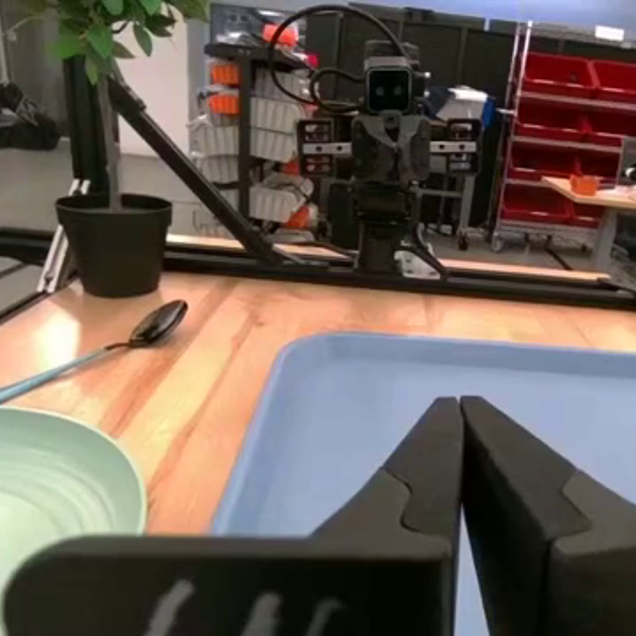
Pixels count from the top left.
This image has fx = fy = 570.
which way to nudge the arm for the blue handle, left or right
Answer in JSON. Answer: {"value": "left"}
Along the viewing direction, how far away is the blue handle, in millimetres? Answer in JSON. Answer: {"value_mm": 445}
